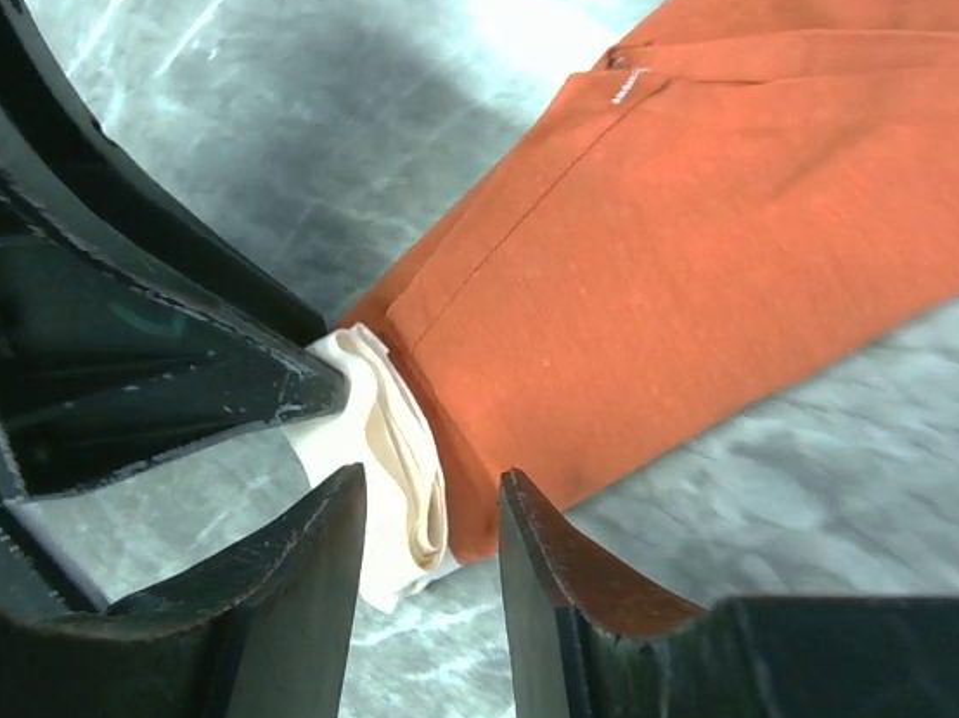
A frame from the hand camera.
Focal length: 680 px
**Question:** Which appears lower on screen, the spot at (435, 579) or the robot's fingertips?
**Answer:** the spot at (435, 579)

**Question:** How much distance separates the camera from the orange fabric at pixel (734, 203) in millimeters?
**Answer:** approximately 157 mm

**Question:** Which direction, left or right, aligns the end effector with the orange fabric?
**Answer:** right

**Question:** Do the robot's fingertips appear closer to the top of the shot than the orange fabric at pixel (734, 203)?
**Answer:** no

